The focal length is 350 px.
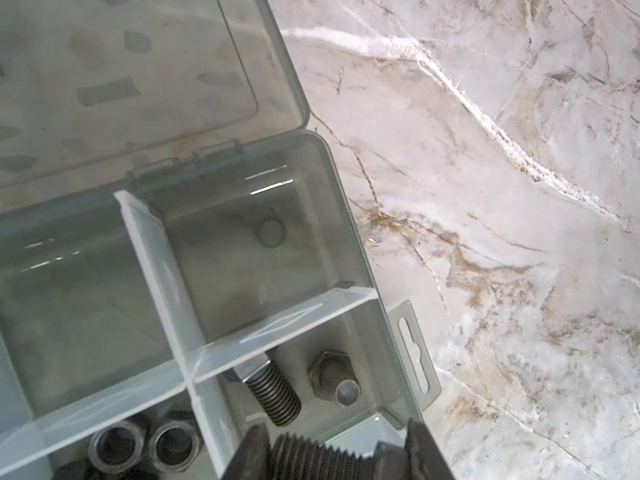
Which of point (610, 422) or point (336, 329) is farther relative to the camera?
point (610, 422)

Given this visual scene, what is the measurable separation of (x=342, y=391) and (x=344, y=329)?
29 millimetres

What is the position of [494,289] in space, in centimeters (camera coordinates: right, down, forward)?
(10.7, 2.8, 21.0)

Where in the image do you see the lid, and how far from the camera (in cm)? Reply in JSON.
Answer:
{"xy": [33, 49], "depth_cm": 17.1}

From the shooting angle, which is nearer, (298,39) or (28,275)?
(28,275)

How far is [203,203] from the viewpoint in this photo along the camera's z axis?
0.588 ft

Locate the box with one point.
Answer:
(353, 253)

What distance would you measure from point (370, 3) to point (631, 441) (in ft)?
1.019

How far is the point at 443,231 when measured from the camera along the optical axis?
20.6 cm

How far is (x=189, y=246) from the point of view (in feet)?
0.579

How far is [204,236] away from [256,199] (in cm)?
3.1

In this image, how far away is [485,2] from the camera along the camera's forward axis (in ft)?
0.738

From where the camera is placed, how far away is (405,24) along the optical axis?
21.2 centimetres

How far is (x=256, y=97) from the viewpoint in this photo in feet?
0.625

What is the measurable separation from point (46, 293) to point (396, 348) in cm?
15.5

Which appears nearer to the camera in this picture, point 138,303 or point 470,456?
point 138,303

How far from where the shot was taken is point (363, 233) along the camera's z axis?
197mm

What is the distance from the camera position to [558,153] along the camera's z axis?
228 mm

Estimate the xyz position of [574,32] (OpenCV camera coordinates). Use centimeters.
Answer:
(17.8, -13.5, 23.9)

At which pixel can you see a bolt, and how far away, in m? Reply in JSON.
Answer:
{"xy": [318, 470], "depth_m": 0.084}
